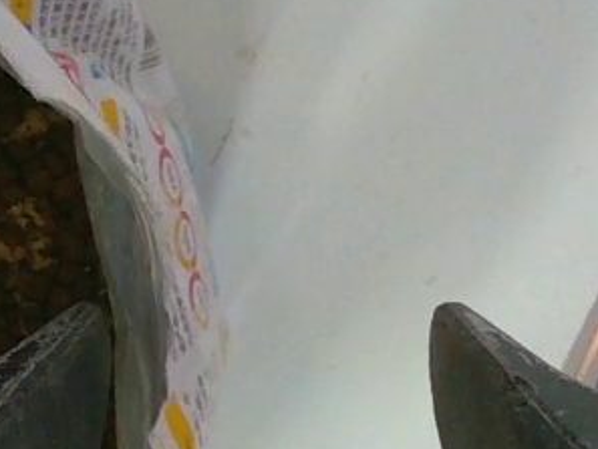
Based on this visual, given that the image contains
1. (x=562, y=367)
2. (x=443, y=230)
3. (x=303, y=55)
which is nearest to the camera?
(x=303, y=55)

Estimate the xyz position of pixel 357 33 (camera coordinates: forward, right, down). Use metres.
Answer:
(0.455, 0.030, -0.100)

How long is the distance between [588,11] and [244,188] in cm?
22.7

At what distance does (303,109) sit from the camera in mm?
449

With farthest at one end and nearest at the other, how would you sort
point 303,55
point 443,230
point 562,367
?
point 562,367 → point 443,230 → point 303,55

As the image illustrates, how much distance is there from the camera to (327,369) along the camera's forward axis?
0.471 m

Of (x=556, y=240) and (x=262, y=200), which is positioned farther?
(x=556, y=240)

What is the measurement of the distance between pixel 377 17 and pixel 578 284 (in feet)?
0.659

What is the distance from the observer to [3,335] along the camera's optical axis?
0.265 meters

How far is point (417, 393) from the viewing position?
1.612 ft

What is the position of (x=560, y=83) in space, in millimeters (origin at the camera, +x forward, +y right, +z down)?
(500, 149, -81)

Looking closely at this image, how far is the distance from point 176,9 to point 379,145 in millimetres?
129

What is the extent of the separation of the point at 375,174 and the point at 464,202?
5.6 centimetres

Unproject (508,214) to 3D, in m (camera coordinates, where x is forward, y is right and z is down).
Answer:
(0.497, 0.119, -0.006)

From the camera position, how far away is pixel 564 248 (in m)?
0.513

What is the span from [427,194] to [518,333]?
4.04 inches

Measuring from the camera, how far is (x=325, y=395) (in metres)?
0.473

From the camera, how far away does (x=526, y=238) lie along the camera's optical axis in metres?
0.503

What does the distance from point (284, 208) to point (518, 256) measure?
0.145 metres

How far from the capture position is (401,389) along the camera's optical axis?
1.600 ft

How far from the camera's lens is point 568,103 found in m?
0.503

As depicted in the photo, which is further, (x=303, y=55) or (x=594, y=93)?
(x=594, y=93)
